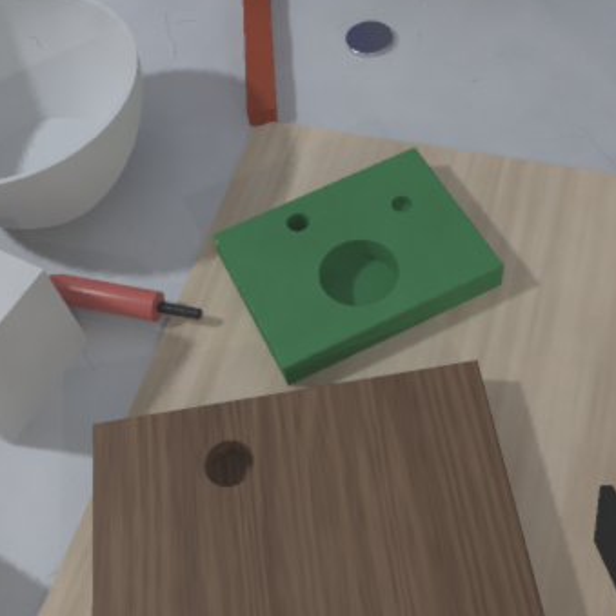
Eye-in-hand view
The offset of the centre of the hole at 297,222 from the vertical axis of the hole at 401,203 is 0.033 m.
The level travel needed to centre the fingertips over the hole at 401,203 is 0.139 m.
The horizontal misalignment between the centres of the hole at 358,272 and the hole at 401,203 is 0.029 m.
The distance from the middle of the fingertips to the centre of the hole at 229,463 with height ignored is 0.058 m.
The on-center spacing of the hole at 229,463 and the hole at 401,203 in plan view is 0.099 m.
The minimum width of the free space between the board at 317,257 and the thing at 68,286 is 0.013 m.
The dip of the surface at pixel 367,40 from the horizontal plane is 0°.
